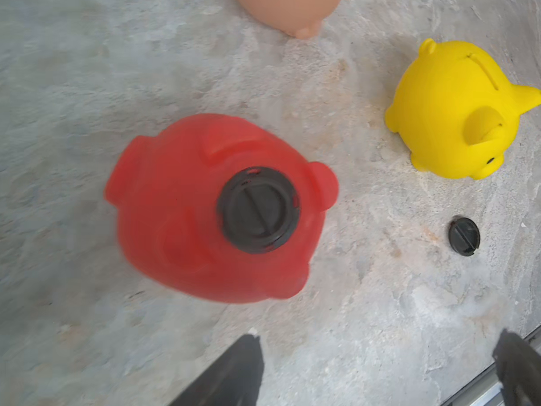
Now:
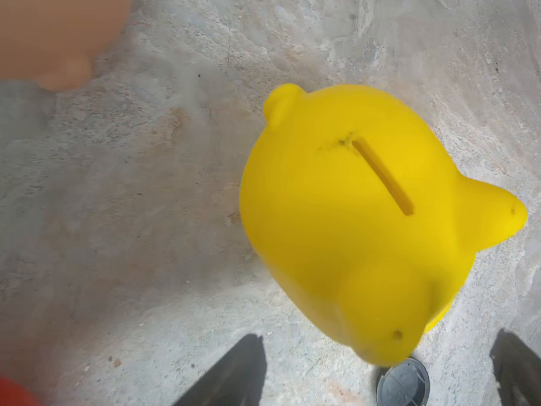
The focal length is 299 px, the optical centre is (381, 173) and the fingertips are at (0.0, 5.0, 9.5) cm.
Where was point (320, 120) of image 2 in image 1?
[453, 50]
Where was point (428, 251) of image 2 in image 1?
[500, 113]
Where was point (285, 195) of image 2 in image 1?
[441, 78]
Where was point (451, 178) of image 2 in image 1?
[509, 84]
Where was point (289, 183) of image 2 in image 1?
[443, 73]
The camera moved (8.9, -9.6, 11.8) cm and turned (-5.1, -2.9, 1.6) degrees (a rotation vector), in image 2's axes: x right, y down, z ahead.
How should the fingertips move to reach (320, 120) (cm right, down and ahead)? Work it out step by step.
In image 1: (453, 50)
Lens distortion: small
Corrected for the turn = (453, 50) rotated by (5.1, 2.9, -1.6) degrees = (469, 13)
Parallax in x = 469 - 320 = 149 px
Pixels from centre = 469 - 381 = 88 px
Depth = (focal length * move right - pixels from centre * move ahead) / parallax = (299 * 8.9 - 88 * 11.8) / 149 = (2661.1 - 1038.4) / 149 = 1622.7 / 149 = 10.9 cm
Right of the camera = (x - centre x) * depth / focal length = (320 - 381) * 10.9 / 299 = -2.2 cm
Down from the camera = (y - centre y) * depth / focal length = (120 - 173) * 10.9 / 299 = -1.9 cm
Offset = (right, down, depth) - fingertips = (-2.2, -1.9, 10.9) - (0.0, 5.0, 9.5) = (-2.2, -6.9, 1.4) cm
Between the fingers? no
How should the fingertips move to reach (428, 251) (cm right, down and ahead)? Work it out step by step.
In image 1: (500, 113)
Lens distortion: small, but non-square pixels can throw off triangulation
Estimated depth ~ 11.1 cm
Right of the camera ~ 1.7 cm
Down from the camera ~ 2.7 cm
Offset = (right, down, depth) - fingertips = (1.7, 2.7, 11.1) - (0.0, 5.0, 9.5) = (1.7, -2.3, 1.6) cm
Between the fingers? no
